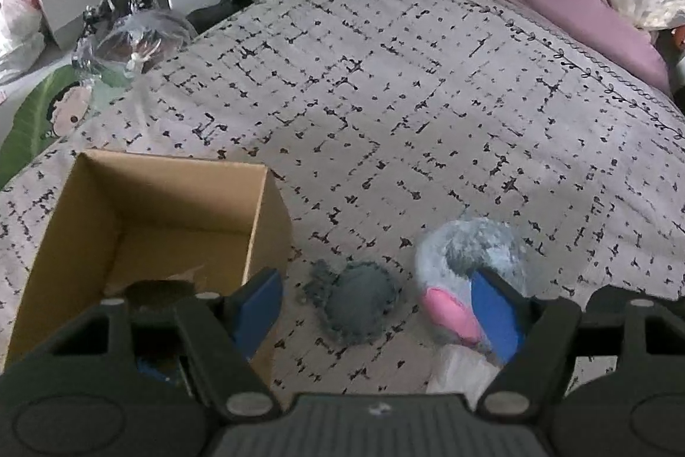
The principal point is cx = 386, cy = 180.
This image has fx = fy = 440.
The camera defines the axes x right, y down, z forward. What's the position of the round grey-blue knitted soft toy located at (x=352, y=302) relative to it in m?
-0.019, 0.094, 0.305
